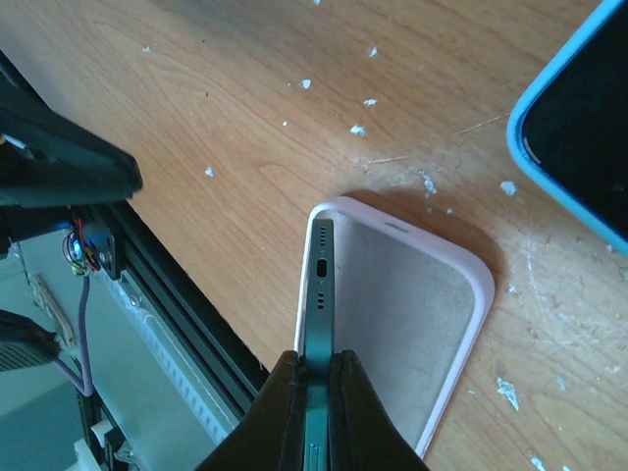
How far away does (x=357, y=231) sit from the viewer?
0.153m

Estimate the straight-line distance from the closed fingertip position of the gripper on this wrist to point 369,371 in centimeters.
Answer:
9.1

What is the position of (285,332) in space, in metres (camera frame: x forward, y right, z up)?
(0.221, -0.016, -0.057)

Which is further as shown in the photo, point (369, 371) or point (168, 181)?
point (168, 181)

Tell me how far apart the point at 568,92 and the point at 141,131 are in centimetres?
24.8

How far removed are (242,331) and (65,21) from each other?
0.868ft

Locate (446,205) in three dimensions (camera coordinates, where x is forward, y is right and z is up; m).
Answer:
(0.130, 0.045, 0.010)

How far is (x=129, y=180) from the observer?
0.120m

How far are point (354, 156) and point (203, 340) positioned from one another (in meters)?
0.212

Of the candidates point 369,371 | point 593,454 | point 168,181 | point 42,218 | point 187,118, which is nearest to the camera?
point 593,454

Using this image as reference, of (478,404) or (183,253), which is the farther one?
(183,253)

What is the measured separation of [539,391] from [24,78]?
516 millimetres

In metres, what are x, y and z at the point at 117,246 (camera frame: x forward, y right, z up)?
(0.338, -0.174, -0.012)

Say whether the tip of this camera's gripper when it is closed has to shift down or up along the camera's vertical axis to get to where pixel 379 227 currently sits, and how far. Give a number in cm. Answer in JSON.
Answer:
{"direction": "up", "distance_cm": 3.5}

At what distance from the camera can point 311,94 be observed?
0.500ft

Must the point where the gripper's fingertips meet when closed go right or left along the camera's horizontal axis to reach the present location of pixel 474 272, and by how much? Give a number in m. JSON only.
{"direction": "right", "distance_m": 0.052}

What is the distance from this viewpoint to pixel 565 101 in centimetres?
8.9

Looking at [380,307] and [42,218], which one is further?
[42,218]

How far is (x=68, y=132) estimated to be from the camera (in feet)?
0.369

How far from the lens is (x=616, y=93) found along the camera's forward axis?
82 mm

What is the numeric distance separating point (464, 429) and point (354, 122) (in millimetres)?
131

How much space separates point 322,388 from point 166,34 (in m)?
0.202

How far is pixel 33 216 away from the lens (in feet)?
1.140

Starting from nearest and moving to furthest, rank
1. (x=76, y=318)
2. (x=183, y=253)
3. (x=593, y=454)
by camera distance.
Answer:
(x=593, y=454)
(x=183, y=253)
(x=76, y=318)

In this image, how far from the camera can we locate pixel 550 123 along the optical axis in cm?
9.2

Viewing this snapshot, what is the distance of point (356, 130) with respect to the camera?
144 mm

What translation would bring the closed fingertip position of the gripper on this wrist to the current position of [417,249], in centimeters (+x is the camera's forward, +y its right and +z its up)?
(4.3, 3.6, 2.7)
